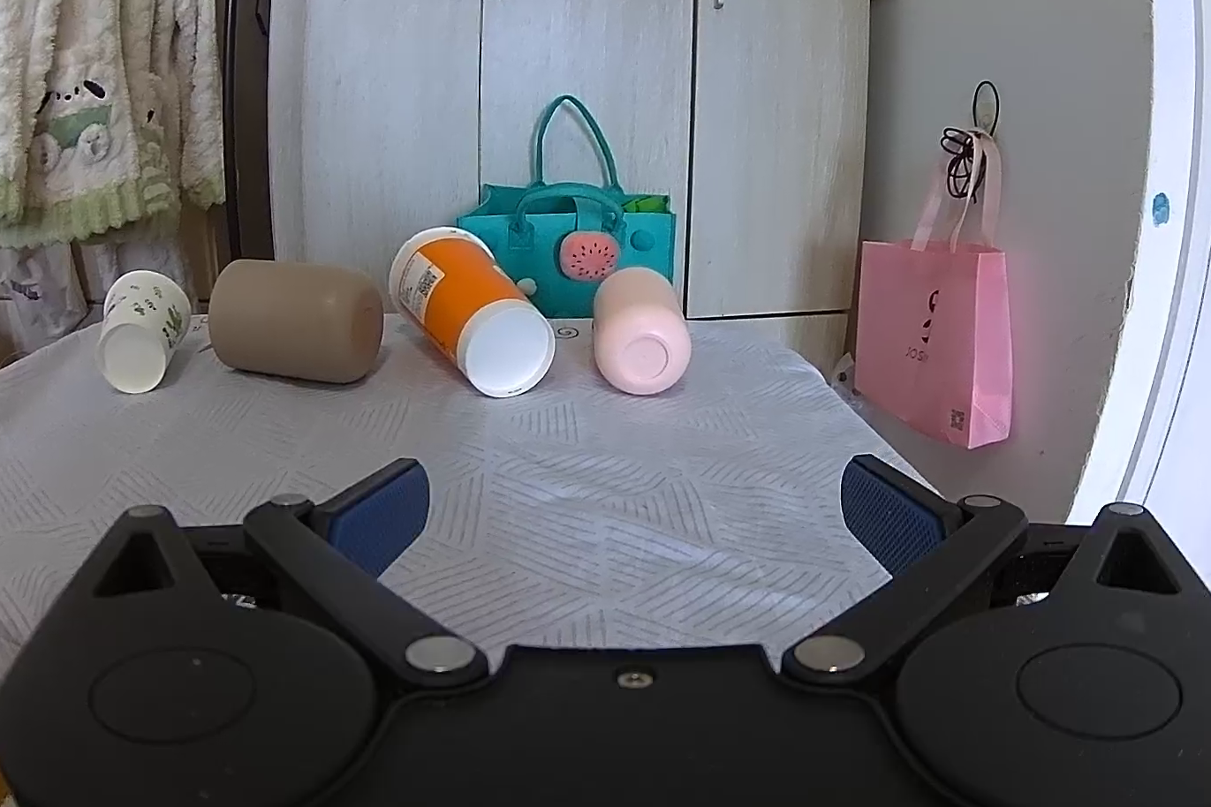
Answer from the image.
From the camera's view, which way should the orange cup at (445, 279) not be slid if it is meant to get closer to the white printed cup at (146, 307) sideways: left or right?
Right.
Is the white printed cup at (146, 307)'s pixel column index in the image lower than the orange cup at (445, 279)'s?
Yes.
